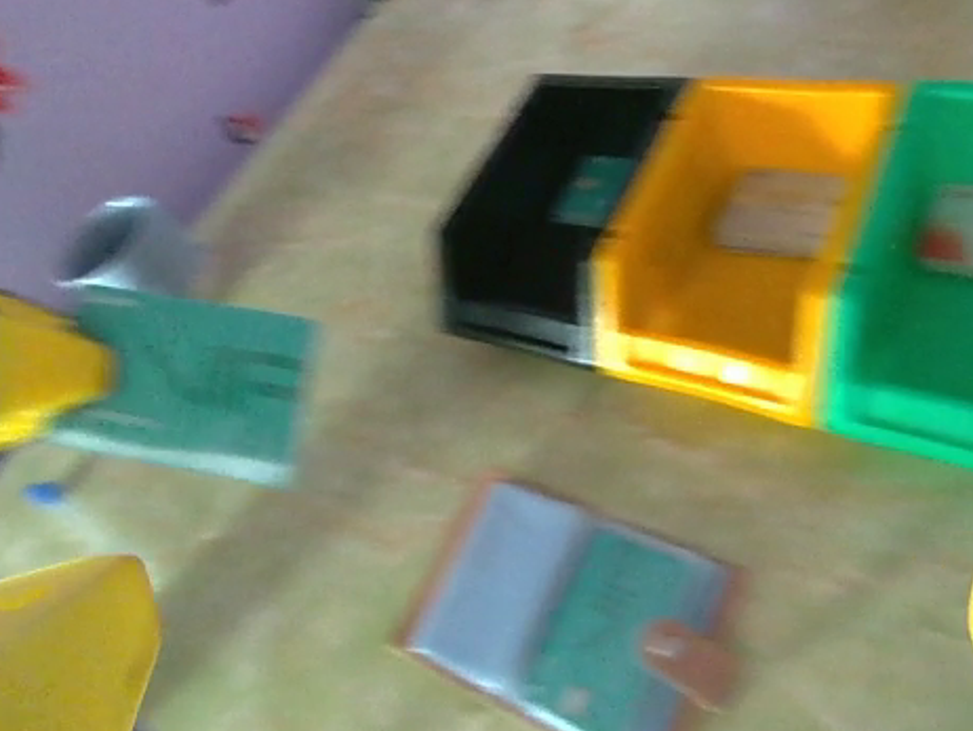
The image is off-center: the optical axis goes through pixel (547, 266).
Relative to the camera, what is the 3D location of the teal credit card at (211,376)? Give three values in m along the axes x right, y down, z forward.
[-0.109, 0.035, 0.265]

